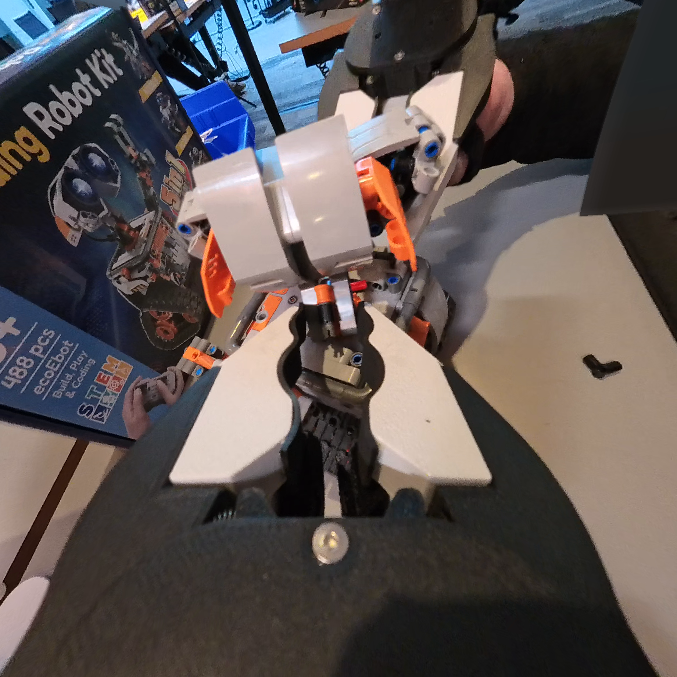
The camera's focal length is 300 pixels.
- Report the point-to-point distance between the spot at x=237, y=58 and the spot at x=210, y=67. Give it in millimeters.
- 771 millimeters
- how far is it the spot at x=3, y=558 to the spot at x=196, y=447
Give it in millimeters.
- 373 millimeters
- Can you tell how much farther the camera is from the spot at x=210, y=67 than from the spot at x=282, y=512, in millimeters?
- 2425 millimeters
